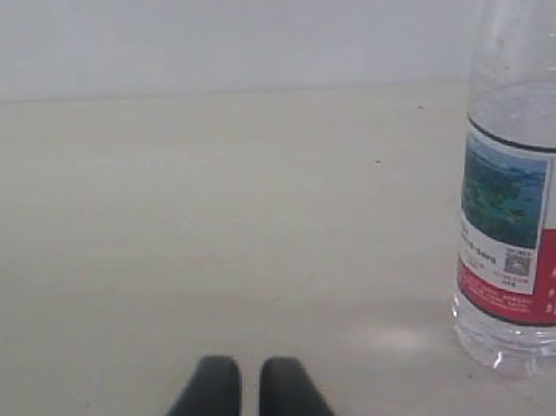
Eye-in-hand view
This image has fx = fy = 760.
farther from camera (the spot at (413, 110) vs the spot at (429, 256)):
the spot at (413, 110)
farther from camera (the spot at (143, 8) vs the spot at (8, 230)):
the spot at (143, 8)
farther from camera (the spot at (224, 145) vs the spot at (79, 236)):
the spot at (224, 145)
